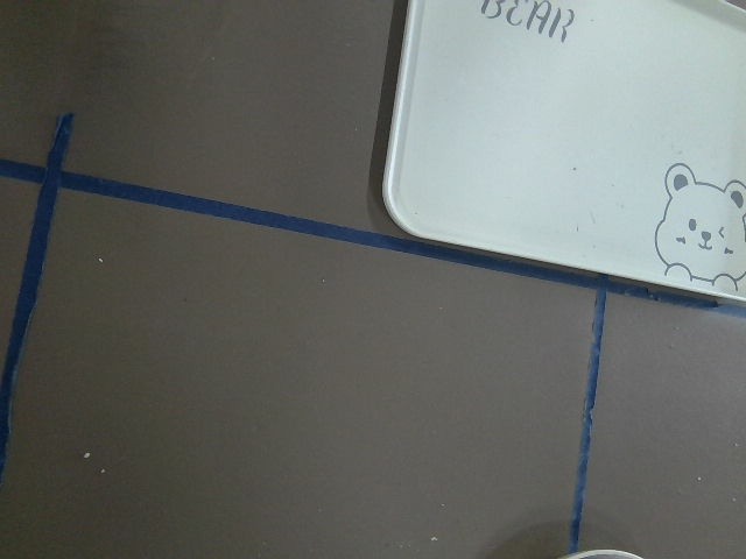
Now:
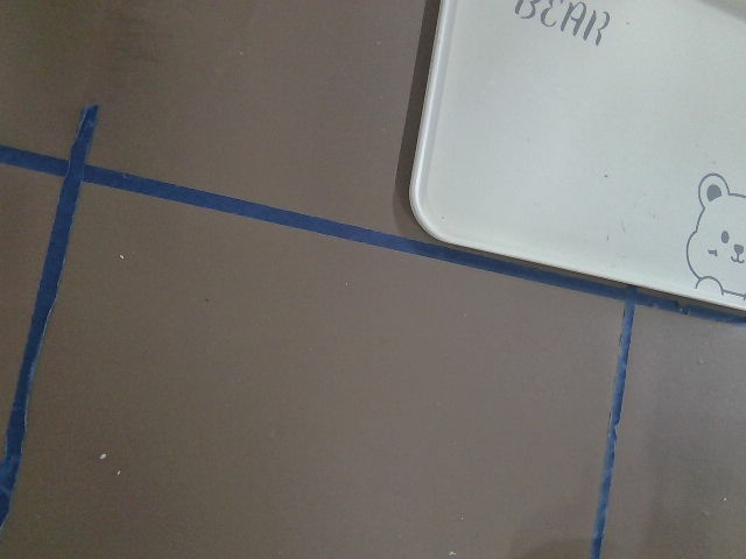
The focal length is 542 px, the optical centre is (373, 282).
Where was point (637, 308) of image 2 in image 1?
[608, 295]
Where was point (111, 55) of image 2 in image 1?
[84, 63]
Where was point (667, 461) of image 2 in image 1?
[641, 444]
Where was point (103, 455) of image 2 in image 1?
[87, 455]
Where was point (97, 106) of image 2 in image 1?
[72, 114]
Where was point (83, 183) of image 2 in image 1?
[60, 189]
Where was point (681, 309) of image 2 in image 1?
[651, 295]
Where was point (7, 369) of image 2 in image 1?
out of view
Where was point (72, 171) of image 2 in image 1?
[49, 178]
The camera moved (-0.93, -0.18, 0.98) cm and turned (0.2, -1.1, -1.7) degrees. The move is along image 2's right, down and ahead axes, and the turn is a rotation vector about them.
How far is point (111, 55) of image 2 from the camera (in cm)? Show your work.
Same point in image 1: (84, 63)
Lens distortion: small
With the camera's turn undone = (84, 63) rotated by (-0.2, 1.1, 1.7) degrees = (104, 59)
Parallax in x = 104 − 111 = -7 px, too small to triangulate
Depth ≈ 31.5 cm
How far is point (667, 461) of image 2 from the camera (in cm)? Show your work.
Same point in image 1: (641, 444)
Lens distortion: small
With the camera's turn undone = (641, 444) rotated by (-0.2, 1.1, 1.7) degrees = (649, 456)
Parallax in x = 649 − 667 = -18 px
Pixels from centre = 649 − 373 = 276 px
Depth = (focal length × move right − pixels from centre × move ahead) ÷ parallax = (542 × (-0.93) − 276 × 0.98) ÷ (-18) = (-504.06 − 270.48) ÷ (-18) = -774.54 ÷ (-18) = 43.0 cm
